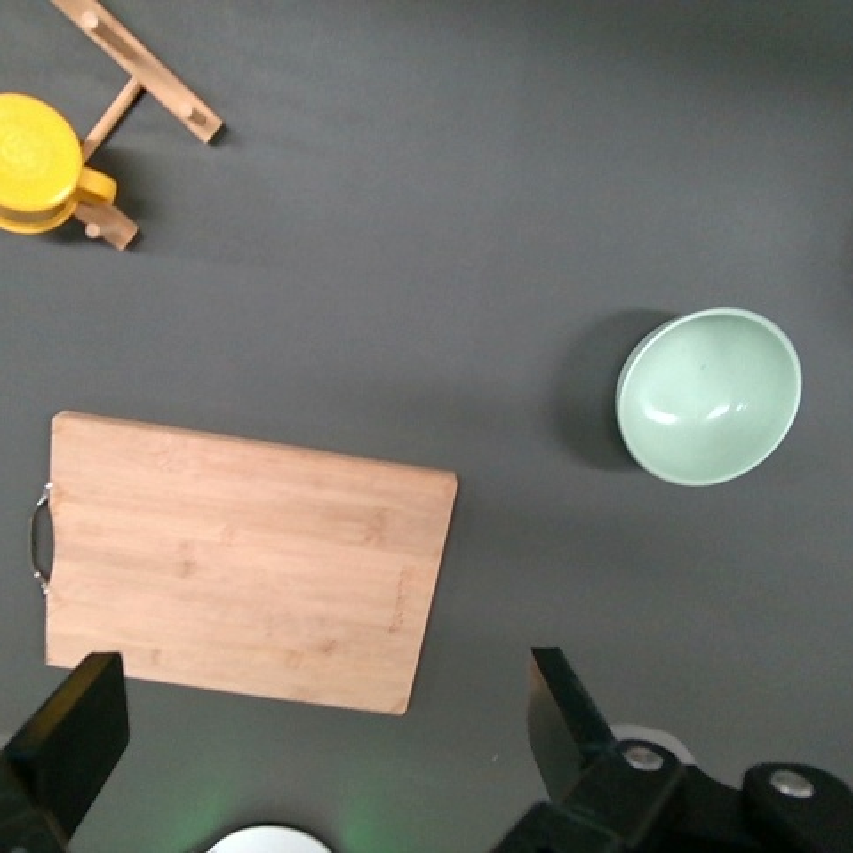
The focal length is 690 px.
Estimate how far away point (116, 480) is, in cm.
56.6
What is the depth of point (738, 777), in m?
0.677
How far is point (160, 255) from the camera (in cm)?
52.5
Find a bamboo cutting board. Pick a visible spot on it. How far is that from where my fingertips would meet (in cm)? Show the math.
Where the fingertips would meet: pixel (330, 694), depth ≈ 16.4 cm
Bamboo cutting board: pixel (244, 567), depth ≈ 58.9 cm
Forward = object depth - fingertip depth = 58.9 - 16.4 = 42.5 cm
Right of the fingertips ≈ -10.0 cm
Down from the fingertips ≈ 5.2 cm
Straight-line distance = sqrt(forward^2 + right^2 + down^2) = sqrt(42.5^2 + (-10.0)^2 + 5.2^2) = 44.0 cm
